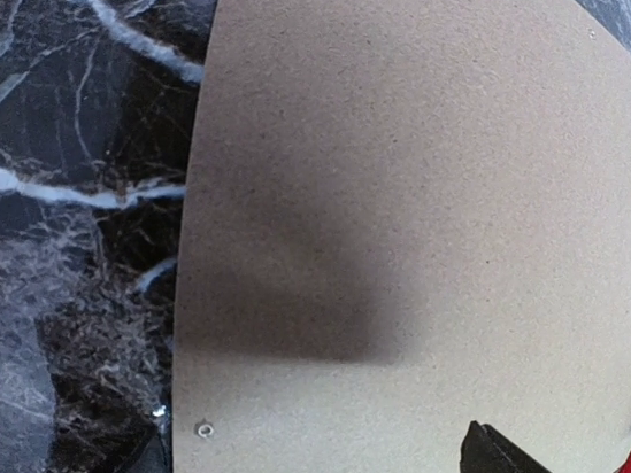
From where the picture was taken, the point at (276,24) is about 8.6 cm away.
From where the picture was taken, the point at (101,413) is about 8.5 cm away.
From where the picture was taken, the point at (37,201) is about 7.3 cm away.
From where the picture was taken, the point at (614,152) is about 15.0 cm away.
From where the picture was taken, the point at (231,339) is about 9.4 cm away.
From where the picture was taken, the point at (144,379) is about 8.8 cm away.
